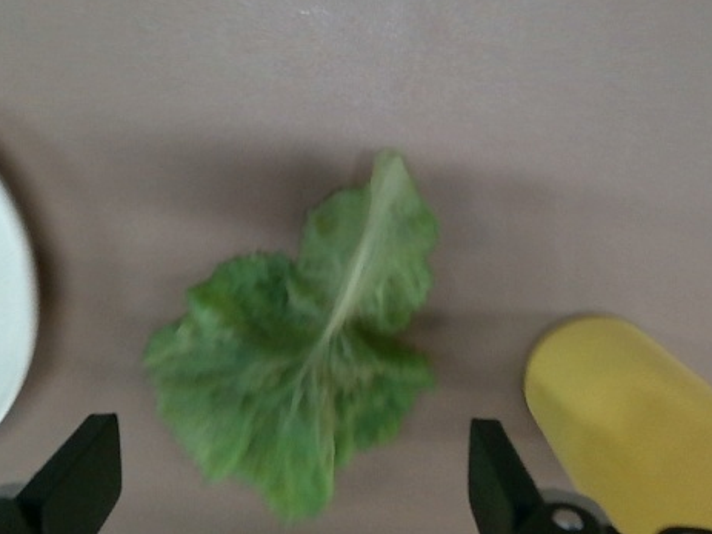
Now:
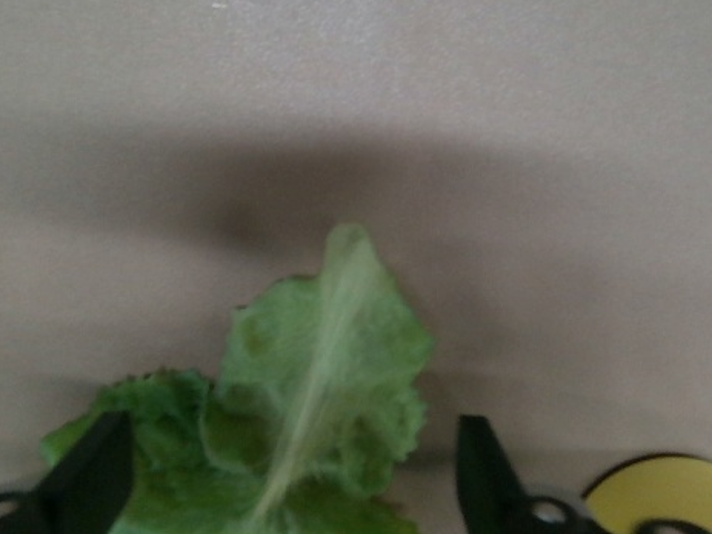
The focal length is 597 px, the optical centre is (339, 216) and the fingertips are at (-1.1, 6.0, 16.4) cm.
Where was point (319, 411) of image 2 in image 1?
[366, 269]
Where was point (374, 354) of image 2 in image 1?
[401, 231]
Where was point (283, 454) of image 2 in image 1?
[342, 300]
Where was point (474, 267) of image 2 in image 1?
[467, 185]
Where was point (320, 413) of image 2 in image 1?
[367, 270]
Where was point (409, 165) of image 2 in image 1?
[425, 119]
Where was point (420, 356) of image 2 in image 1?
[430, 236]
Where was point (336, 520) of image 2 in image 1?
[374, 345]
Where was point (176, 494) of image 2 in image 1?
[268, 332]
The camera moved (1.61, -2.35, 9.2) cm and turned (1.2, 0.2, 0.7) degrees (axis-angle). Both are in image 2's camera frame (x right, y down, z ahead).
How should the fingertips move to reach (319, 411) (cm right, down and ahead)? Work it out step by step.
Match in image 1: (366, 269)
Lens distortion: small
Corrected for the turn = (366, 269) rotated by (-1.2, -0.2, -0.7) degrees = (365, 281)
Shift in y = 281 - 411 = -130 px
Pixels from centre = 281 - 216 = 65 px
Depth = (focal length · move down - pixels from centre · move ahead) / shift = (597 · (-2.35) - 65 · 9.2) / (-130) = (-1402.95 - 598) / (-130) = -2000.95 / (-130) = 15.4 cm
Right of the camera = (x - centre x) · depth / focal length = (319 - 339) · 15.4 / 597 = -0.5 cm
Down from the camera = (y - centre y) · depth / focal length = (411 - 216) · 15.4 / 597 = 5.0 cm
From the fingertips = (right, down, depth) - fingertips = (-0.5, 5.0, 15.4) - (-1.1, 6.0, 16.4) = (0.6, -1.0, -1.0) cm
If I closed now, would that point be between the fingertips? maybe
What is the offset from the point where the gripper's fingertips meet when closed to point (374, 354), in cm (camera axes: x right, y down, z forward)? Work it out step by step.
Match in image 1: (401, 231)
Lens distortion: small
Corrected for the turn = (401, 231) rotated by (-1.2, -0.2, -0.7) degrees = (399, 243)
Shift in y = 243 - 354 = -111 px
Pixels from centre = 243 - 216 = 27 px
Depth = (focal length · move down - pixels from centre · move ahead) / shift = (597 · (-2.35) - 27 · 9.2) / (-111) = (-1402.95 - 248.4) / (-111) = -1651.35 / (-111) = 14.9 cm
Right of the camera = (x - centre x) · depth / focal length = (374 - 339) · 14.9 / 597 = 0.9 cm
Down from the camera = (y - centre y) · depth / focal length = (354 - 216) · 14.9 / 597 = 3.4 cm
From the fingertips = (right, down, depth) - fingertips = (0.9, 3.4, 14.9) - (-1.1, 6.0, 16.4) = (2.0, -2.6, -1.5) cm
If I closed now, would that point be between the fingertips? no
